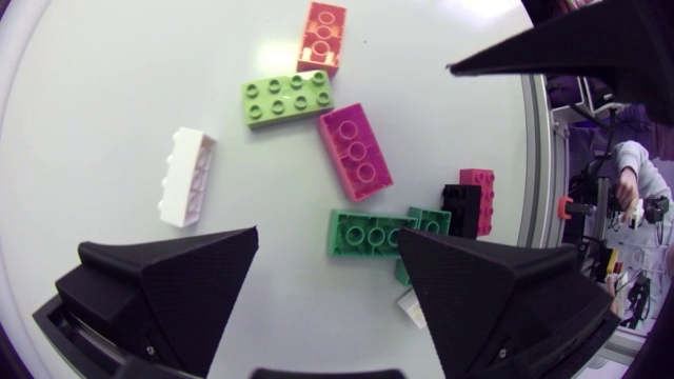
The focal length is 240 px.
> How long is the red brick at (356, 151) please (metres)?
0.064
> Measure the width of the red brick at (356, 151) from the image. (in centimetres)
3.5
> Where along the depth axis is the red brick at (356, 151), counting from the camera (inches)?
6.6
